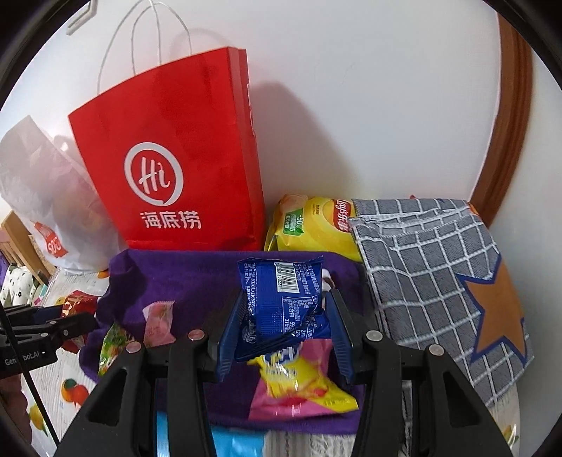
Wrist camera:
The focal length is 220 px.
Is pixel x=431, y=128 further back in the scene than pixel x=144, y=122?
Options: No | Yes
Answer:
Yes
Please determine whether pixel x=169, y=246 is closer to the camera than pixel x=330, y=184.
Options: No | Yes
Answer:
Yes
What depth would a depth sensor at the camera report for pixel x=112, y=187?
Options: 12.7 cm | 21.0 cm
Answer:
21.0 cm
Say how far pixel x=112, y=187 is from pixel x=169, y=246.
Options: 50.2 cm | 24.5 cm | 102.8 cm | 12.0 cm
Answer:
12.0 cm
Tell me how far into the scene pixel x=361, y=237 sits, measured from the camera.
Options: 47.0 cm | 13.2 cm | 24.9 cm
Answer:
24.9 cm
